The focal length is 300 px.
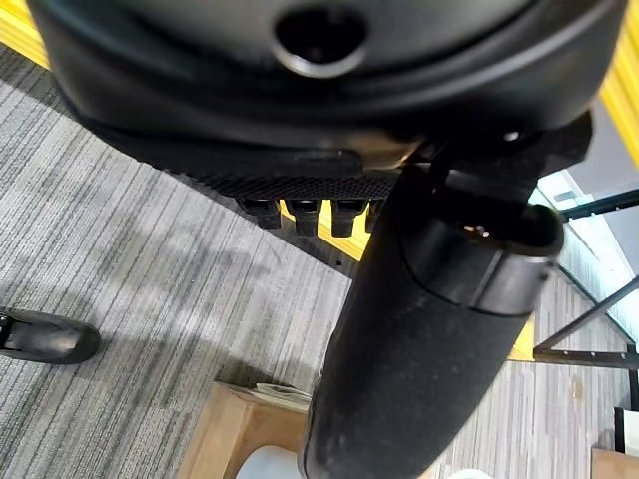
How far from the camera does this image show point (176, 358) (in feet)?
1.737

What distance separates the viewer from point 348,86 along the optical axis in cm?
4.8

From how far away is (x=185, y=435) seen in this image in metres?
0.517

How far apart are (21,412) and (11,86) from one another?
1.645 ft

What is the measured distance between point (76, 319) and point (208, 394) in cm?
24.3

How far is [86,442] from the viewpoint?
0.453 m

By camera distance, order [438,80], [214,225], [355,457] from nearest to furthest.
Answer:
1. [438,80]
2. [355,457]
3. [214,225]

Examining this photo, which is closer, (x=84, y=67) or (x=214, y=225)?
(x=84, y=67)

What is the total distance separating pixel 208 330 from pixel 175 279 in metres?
0.111

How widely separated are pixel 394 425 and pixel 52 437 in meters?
0.597

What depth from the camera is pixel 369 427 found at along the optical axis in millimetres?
77

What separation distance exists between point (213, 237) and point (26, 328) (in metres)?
0.297

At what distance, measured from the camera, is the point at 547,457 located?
1.185m

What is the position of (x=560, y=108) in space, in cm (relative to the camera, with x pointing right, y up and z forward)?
(3.9, 2.4, 5.1)

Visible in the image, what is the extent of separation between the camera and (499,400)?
105.9 centimetres

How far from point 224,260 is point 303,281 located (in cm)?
18.1

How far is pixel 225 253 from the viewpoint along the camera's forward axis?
603mm

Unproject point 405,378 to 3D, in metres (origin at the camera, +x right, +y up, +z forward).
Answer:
(0.017, -0.029, 0.070)

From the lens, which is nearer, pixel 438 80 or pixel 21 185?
pixel 438 80

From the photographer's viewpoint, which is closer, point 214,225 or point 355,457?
point 355,457

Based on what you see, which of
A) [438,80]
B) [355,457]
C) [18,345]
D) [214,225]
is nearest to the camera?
[438,80]

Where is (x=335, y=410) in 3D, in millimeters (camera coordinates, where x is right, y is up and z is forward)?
(1, -42, 80)

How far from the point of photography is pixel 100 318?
1.596 feet
